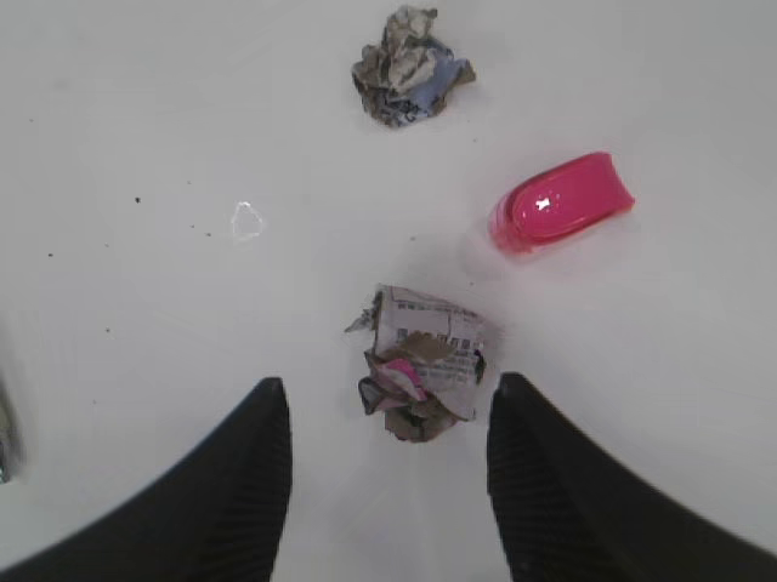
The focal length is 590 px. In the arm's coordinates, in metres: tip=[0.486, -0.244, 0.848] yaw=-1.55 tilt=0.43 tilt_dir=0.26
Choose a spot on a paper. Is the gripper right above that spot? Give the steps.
Paper: at (406, 75)
Spot straight below the gripper: (397, 362)
Error right in the picture: about 0.002 m
Error up in the picture: about 0.083 m
Picture right, in the arm's axes = (cos(yaw), sin(yaw)) = (cos(-1.55), sin(-1.55)) = (0.021, -1.000)
Picture up, in the arm's axes = (-sin(yaw), cos(yaw)) = (1.000, 0.021)
Move = error right * picture right + error up * picture up = 0.002 * (0.021, -1.000) + 0.083 * (1.000, 0.021) = (0.083, 0.000) m
Goal = tip + move = (0.486, -0.244) + (0.083, 0.000) = (0.569, -0.244) m
Length of the move = sqrt(0.083^2 + 0.000^2) = 0.083 m
Lined up (within 0.02 m)? 0.083 >= 0.02, so no
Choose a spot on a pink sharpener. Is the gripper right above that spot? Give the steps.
Pink sharpener: at (576, 194)
Spot straight below the gripper: (397, 362)
Error right in the picture: about 0.048 m
Error up in the picture: about 0.044 m
Picture right, in the arm's axes = (cos(yaw), sin(yaw)) = (cos(-1.55), sin(-1.55)) = (0.021, -1.000)
Picture up, in the arm's axes = (-sin(yaw), cos(yaw)) = (1.000, 0.021)
Move = error right * picture right + error up * picture up = 0.048 * (0.021, -1.000) + 0.044 * (1.000, 0.021) = (0.045, -0.047) m
Goal = tip + move = (0.486, -0.244) + (0.045, -0.047) = (0.531, -0.291) m
Length of the move = sqrt(0.045^2 + (-0.047)^2) = 0.065 m
Lined up (within 0.02 m)? 0.065 >= 0.02, so no
